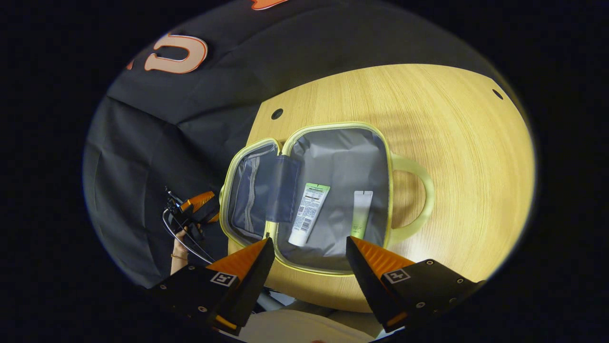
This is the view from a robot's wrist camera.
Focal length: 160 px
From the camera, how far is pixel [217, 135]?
66.4cm

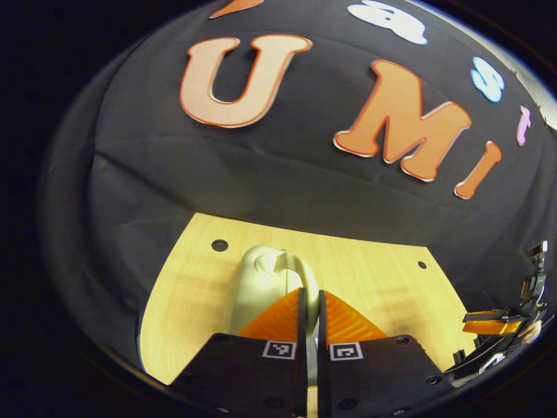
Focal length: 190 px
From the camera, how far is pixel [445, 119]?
28.8cm

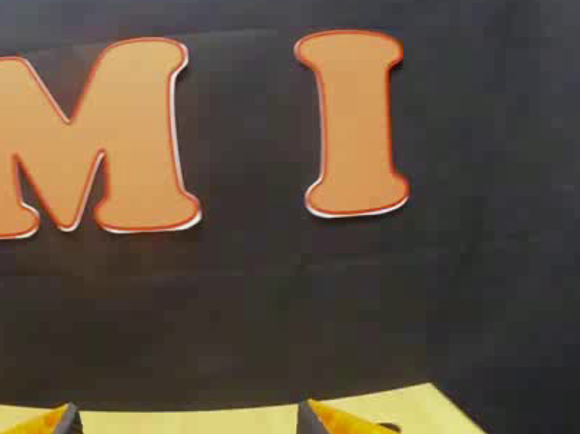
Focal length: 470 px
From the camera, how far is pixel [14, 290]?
63.2cm

